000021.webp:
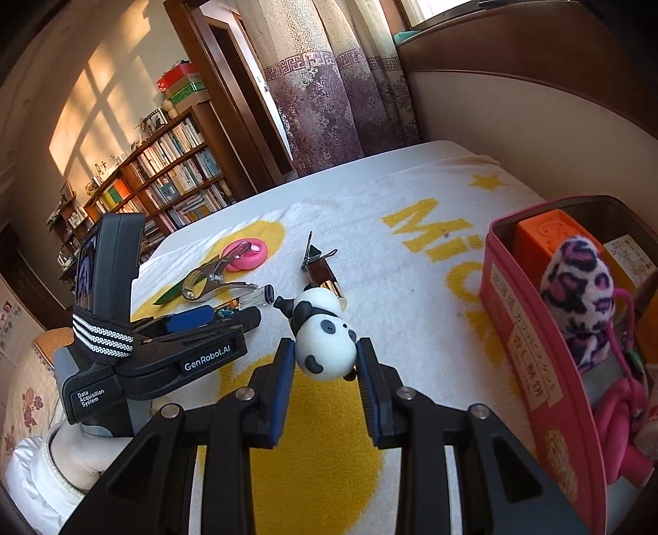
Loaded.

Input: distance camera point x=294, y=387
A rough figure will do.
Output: ~168 mm
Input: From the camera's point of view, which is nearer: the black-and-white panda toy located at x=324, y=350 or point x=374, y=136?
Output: the black-and-white panda toy located at x=324, y=350
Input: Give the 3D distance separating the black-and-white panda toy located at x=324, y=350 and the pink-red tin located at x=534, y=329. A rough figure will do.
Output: ~103 mm
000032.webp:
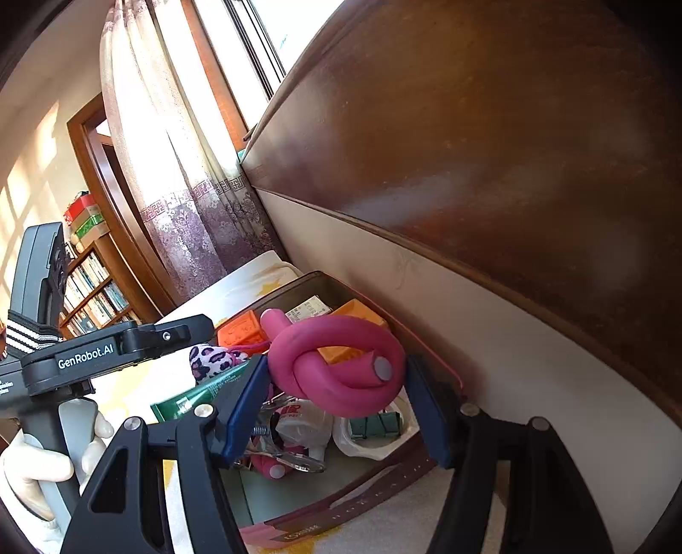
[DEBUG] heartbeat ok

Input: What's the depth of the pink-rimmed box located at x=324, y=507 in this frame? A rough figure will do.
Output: ~95 mm
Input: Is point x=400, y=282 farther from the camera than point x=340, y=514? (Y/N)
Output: Y
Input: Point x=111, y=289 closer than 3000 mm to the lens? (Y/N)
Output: Y
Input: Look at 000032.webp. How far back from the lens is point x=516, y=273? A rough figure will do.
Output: ~64 mm
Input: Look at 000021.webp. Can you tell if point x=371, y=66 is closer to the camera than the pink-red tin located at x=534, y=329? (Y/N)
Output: N
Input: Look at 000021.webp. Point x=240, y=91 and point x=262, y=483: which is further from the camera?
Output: point x=240, y=91
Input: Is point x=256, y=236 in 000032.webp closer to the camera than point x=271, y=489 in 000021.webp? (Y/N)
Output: N
